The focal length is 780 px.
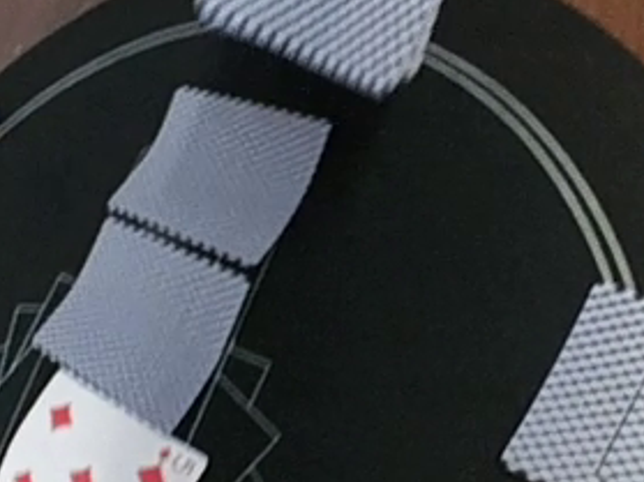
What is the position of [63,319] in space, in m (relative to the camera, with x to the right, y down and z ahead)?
(-0.105, 0.032, 0.303)

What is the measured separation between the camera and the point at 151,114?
1.116 feet

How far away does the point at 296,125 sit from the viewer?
0.963 ft

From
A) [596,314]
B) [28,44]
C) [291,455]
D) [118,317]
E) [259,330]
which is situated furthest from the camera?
[28,44]

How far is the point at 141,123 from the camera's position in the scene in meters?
0.340

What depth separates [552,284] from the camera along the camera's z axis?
0.748 feet

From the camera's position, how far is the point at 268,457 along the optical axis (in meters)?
0.241

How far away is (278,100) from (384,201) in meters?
0.073

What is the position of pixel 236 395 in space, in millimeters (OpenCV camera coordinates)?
(-29, 52, 256)

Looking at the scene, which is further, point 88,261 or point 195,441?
point 88,261

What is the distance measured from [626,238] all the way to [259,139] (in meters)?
0.145

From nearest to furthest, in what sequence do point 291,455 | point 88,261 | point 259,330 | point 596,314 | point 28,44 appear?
point 596,314 → point 291,455 → point 259,330 → point 88,261 → point 28,44

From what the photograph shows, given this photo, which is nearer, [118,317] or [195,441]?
[195,441]

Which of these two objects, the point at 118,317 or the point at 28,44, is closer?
the point at 118,317

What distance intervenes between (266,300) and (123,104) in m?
0.140

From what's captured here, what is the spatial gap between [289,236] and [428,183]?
53 millimetres

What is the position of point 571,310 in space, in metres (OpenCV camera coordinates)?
(0.074, 0.020, 0.222)

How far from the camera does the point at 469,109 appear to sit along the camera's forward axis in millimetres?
269

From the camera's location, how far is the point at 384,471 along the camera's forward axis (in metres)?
0.224

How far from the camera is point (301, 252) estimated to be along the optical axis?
272 mm

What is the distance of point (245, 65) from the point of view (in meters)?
0.329

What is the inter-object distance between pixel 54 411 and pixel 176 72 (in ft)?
0.526

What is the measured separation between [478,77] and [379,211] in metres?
0.062
